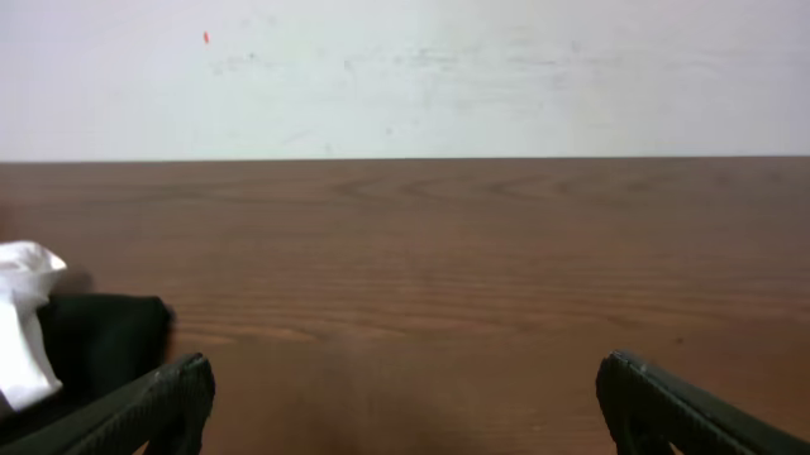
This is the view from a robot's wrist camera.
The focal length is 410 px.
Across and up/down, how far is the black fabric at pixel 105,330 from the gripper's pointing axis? 201 millimeters left and 108 millimeters down
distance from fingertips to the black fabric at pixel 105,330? 269 millimeters
